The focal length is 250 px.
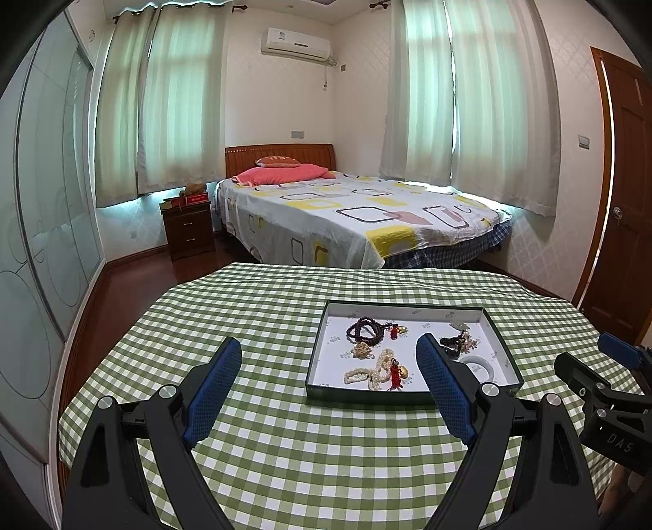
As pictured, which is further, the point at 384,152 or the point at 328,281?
the point at 384,152

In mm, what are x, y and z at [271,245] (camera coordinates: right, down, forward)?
(-314, -148, 1316)

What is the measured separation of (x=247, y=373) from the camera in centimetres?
35.6

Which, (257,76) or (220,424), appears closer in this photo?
(220,424)

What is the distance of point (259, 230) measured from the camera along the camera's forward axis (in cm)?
141.1

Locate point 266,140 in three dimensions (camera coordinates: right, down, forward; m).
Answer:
(-0.694, -1.464, 2.424)

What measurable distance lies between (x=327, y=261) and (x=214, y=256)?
151.4 centimetres

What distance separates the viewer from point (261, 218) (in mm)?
1356

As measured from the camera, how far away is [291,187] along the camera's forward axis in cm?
183.4

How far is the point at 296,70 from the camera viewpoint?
223.6cm

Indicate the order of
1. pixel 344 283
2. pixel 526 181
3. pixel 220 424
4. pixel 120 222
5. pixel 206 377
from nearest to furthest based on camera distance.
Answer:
1. pixel 206 377
2. pixel 220 424
3. pixel 344 283
4. pixel 526 181
5. pixel 120 222

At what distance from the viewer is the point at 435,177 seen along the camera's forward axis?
1.842 metres

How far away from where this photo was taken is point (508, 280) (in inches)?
26.11

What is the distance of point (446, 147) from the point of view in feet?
5.556

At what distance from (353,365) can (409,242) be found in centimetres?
58.2

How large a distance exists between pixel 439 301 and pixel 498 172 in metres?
1.495

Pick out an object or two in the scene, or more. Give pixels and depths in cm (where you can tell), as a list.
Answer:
- bed (366, 219): 91.6 cm
- nightstand (186, 227): 192.1 cm
- bangle (477, 365)
- wooden door (628, 204)
- tray (322, 338)
- green checked cloth (264, 317): 49.0 cm

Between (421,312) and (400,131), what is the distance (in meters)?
2.070
